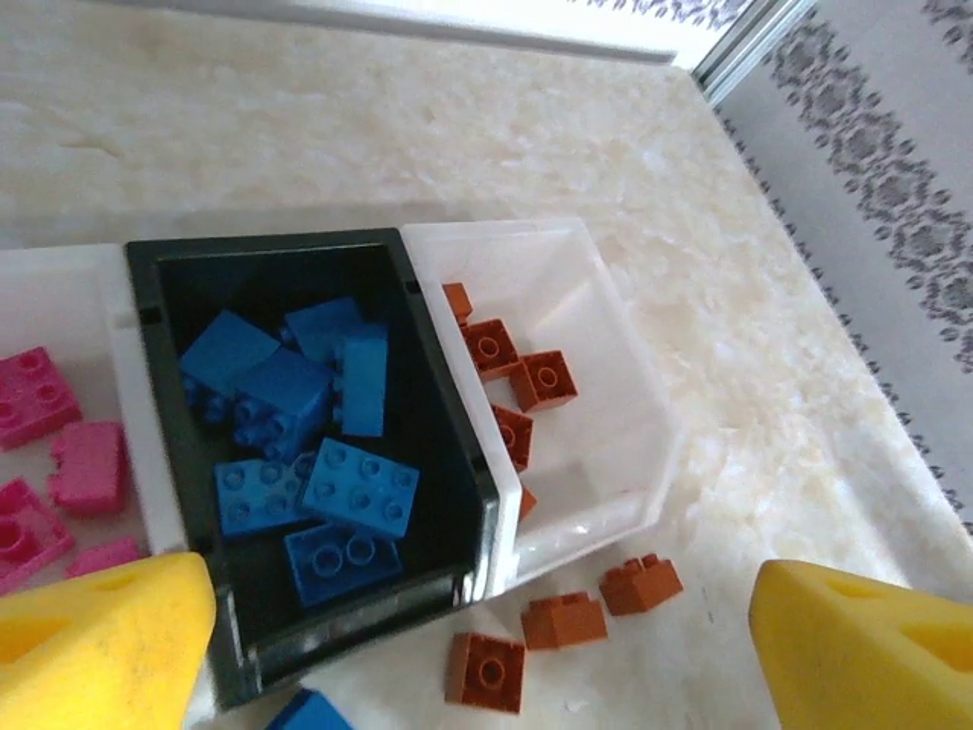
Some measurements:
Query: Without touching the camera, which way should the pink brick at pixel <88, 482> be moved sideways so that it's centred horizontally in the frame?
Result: Right
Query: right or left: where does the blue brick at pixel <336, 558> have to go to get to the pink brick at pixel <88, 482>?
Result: Left
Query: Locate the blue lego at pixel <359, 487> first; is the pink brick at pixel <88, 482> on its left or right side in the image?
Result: Left
